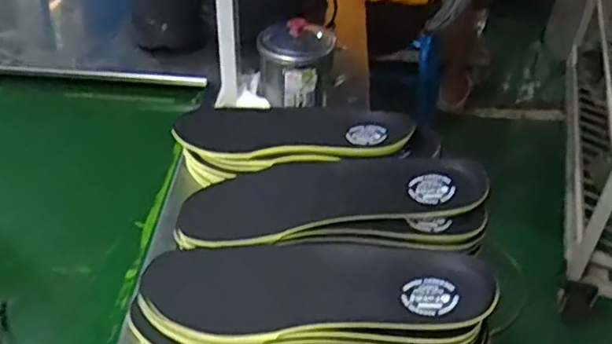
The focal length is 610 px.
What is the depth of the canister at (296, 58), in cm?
79.2
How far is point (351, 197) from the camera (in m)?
0.575
